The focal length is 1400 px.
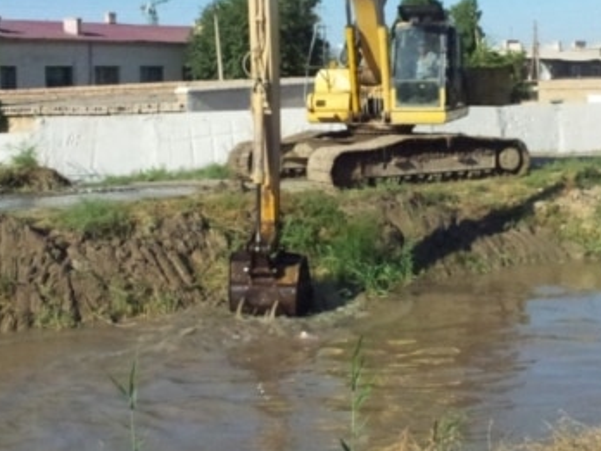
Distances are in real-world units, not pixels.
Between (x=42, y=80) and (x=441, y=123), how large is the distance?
123 ft

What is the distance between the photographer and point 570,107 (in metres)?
33.8

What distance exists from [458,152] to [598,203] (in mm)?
2666

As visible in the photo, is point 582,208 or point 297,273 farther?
point 582,208

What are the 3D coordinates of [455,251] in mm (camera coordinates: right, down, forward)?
(2256, 378, 20313)

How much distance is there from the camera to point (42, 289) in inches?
642

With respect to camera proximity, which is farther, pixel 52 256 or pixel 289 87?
pixel 289 87

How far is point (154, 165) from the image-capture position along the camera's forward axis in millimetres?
29191

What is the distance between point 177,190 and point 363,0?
4.43 m

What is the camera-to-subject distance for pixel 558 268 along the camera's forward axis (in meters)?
20.7

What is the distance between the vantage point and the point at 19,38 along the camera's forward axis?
56691mm

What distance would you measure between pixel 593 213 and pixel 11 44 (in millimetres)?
38404

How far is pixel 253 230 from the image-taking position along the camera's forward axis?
17421 mm

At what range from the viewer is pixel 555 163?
26.9 meters

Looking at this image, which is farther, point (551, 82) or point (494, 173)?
point (551, 82)

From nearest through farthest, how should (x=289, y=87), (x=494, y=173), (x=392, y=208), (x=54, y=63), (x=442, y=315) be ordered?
(x=442, y=315)
(x=392, y=208)
(x=494, y=173)
(x=289, y=87)
(x=54, y=63)

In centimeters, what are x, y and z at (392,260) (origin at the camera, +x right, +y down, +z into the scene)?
(126, 47, 1899)

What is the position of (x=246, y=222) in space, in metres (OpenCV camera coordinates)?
(-0.74, -0.05, 19.05)

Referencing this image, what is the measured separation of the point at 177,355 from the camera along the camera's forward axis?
1464 centimetres

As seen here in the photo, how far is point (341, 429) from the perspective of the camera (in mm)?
11213

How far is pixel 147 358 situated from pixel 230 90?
98.6 feet

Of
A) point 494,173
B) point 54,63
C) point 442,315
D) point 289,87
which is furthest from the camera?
point 54,63

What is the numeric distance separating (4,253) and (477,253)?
7.27 meters
